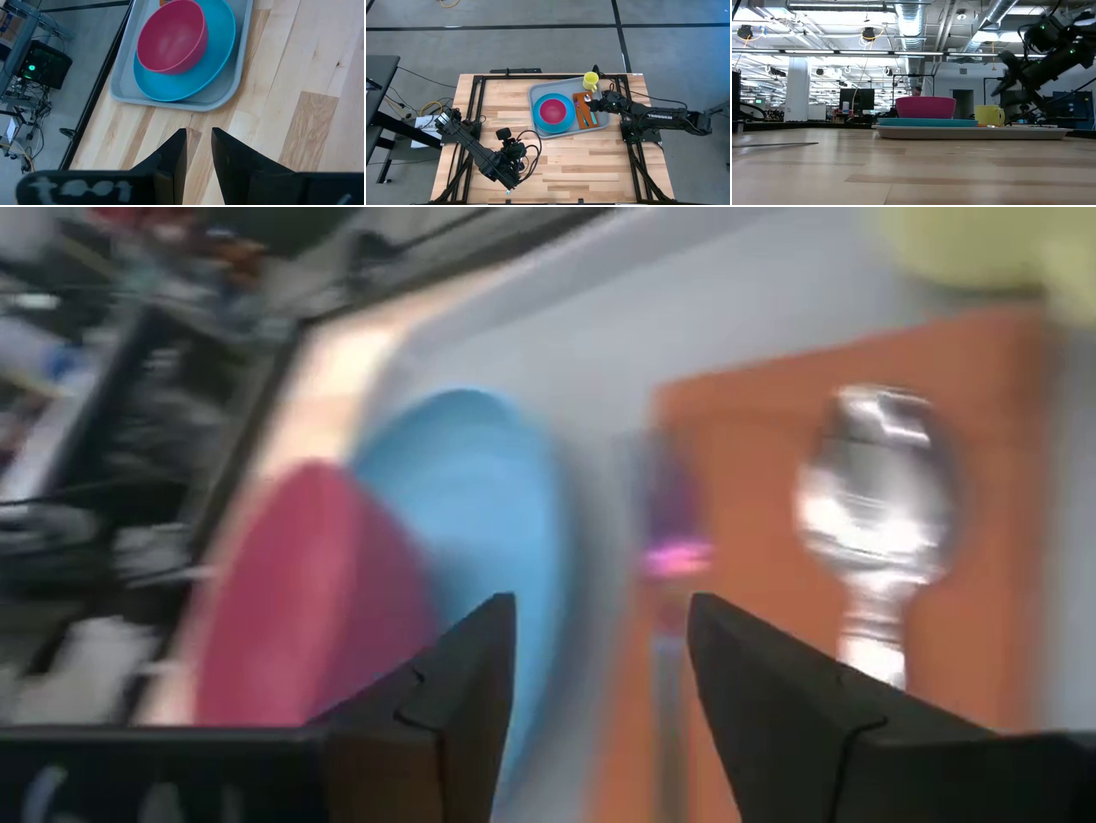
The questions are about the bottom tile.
The lateral move that lines the hand up with the purple utensil at 670,549 is 3.3 centimeters right.
The forward distance from the fingertips along the tool axis to the spoon at 877,532 is 4.6 centimeters.
To bring the tool in line with the spoon at 877,532, nudge it right.
